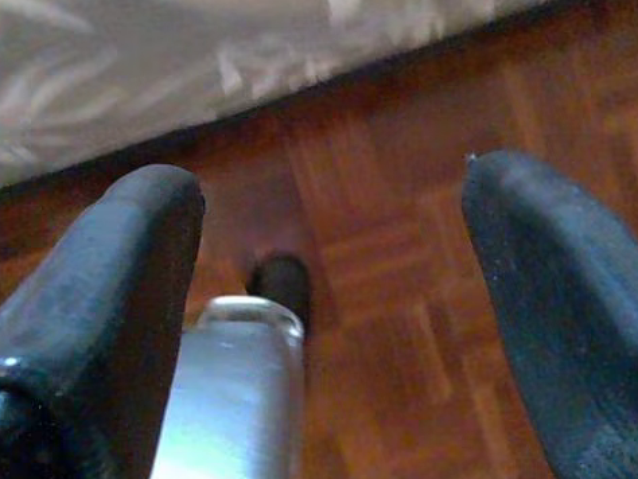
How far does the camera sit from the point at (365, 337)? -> 691 millimetres.
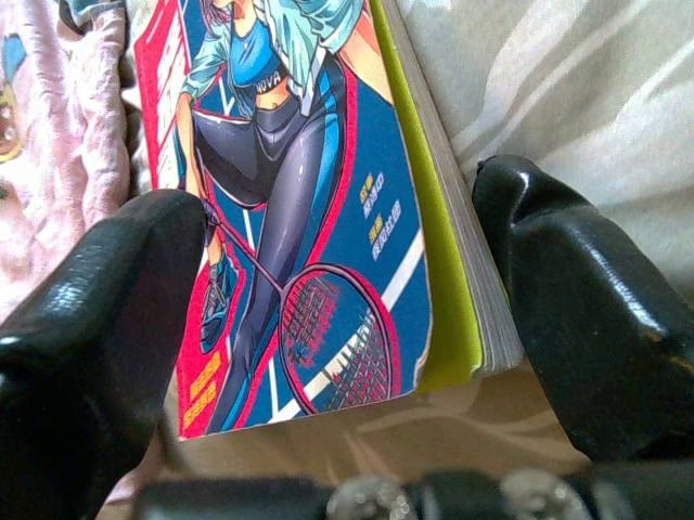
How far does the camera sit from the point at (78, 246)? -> 64 millimetres.
